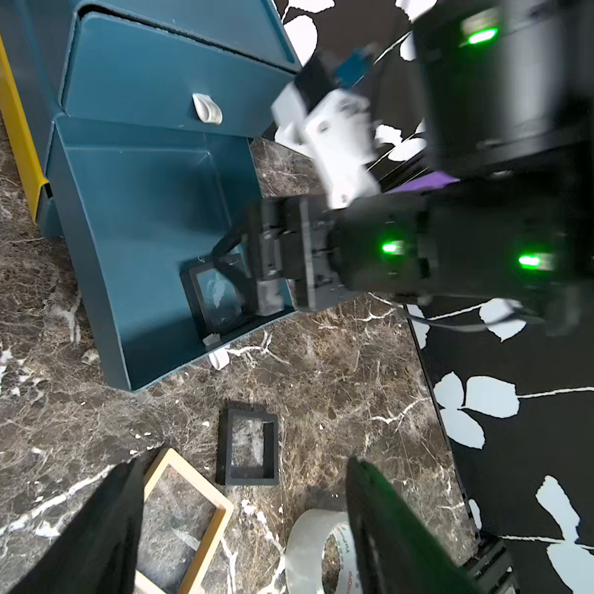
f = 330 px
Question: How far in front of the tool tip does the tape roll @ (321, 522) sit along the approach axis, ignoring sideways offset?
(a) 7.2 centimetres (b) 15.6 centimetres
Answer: b

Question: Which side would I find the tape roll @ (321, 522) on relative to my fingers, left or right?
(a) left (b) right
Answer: b

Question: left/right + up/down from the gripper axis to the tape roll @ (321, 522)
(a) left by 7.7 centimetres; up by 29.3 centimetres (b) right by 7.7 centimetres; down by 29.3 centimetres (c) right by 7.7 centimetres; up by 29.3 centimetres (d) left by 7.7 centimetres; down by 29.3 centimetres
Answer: b

